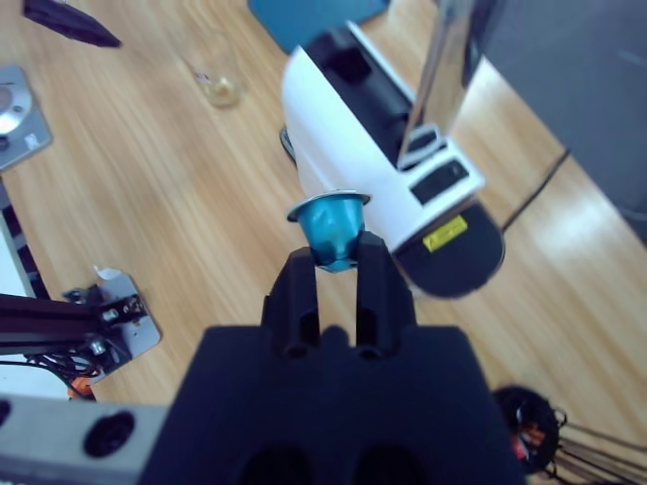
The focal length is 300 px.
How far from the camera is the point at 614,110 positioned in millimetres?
1469

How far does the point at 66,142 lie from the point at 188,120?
0.626 ft

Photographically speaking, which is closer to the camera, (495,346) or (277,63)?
(495,346)

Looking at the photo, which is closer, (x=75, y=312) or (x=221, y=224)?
(x=75, y=312)

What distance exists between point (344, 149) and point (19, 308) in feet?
1.06

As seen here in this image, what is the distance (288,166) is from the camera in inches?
18.57

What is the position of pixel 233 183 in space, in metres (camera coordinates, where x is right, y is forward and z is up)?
(-0.152, 0.460, 0.113)

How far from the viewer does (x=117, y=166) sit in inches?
17.95

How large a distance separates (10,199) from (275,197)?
0.40 metres

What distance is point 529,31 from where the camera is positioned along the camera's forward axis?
154.7 centimetres

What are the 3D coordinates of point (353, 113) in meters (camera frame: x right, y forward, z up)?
(0.018, 0.249, 0.119)

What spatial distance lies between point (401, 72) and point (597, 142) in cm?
148.5

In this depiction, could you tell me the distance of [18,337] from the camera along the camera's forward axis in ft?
0.84

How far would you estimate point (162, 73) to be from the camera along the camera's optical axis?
496 millimetres

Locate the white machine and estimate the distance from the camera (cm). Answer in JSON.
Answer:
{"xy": [354, 121], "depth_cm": 24.9}

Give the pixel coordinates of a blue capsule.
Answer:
(333, 227)

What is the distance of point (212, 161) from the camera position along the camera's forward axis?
467 millimetres

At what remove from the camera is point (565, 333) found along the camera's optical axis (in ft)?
1.42

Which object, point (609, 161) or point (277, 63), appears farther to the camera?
point (609, 161)
